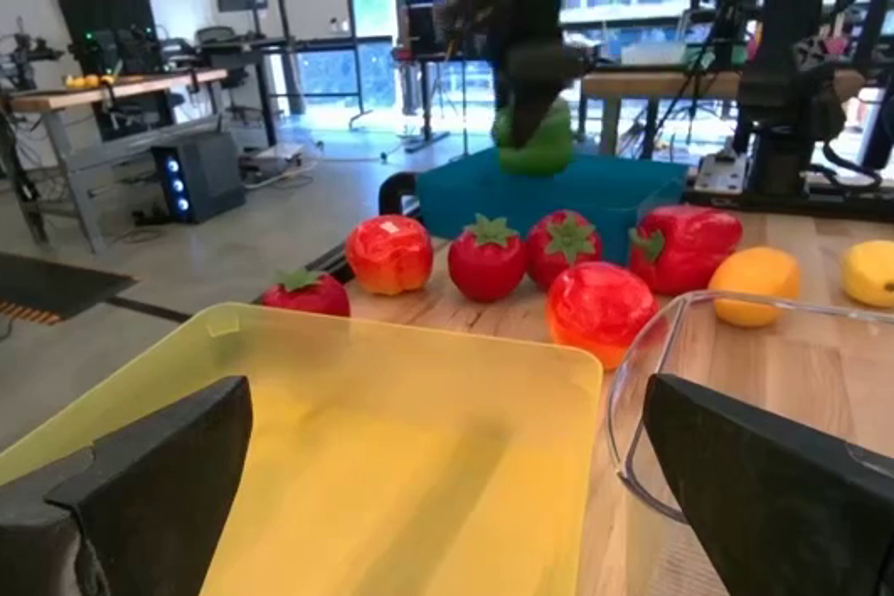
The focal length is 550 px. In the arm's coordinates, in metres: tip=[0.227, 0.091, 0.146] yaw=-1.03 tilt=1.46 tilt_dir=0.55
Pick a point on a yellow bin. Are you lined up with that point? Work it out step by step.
Yellow bin: at (413, 499)
Going straight down, the gripper lands: below the picture
Gap right in the picture ≈ -0.012 m
Gap up in the picture ≈ 0.130 m
Picture right, in the arm's axes = (cos(yaw), sin(yaw)) = (cos(-1.03), sin(-1.03)) = (0.515, -0.857)
Picture up, in the arm's axes = (-sin(yaw), cos(yaw)) = (0.857, 0.515)
Move = gap right · picture right + gap up · picture up = -0.012 · (0.515, -0.857) + 0.130 · (0.857, 0.515) = (0.105, 0.077) m
Goal = tip + move = (0.227, 0.091) + (0.105, 0.077) = (0.332, 0.168) m
Distance to move = √(0.105² + 0.077²) = 0.130 m
Lined up (within 0.02 m)? 0.130 ≥ 0.02, so no
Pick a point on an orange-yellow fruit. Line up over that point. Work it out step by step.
Orange-yellow fruit: at (760, 270)
Going straight down, the gripper lands: below the picture
Gap right in the picture ≈ 0.250 m
Gap up in the picture ≈ 0.283 m
Picture right, in the arm's axes = (cos(yaw), sin(yaw)) = (cos(-1.03), sin(-1.03)) = (0.515, -0.857)
Picture up, in the arm's axes = (-sin(yaw), cos(yaw)) = (0.857, 0.515)
Move = gap right · picture right + gap up · picture up = 0.250 · (0.515, -0.857) + 0.283 · (0.857, 0.515) = (0.371, -0.069) m
Goal = tip + move = (0.227, 0.091) + (0.371, -0.069) = (0.598, 0.022) m
Distance to move = √(0.371² + (-0.069)²) = 0.377 m
Lined up before the move (within 0.02 m)? 0.377 ≥ 0.02, so no
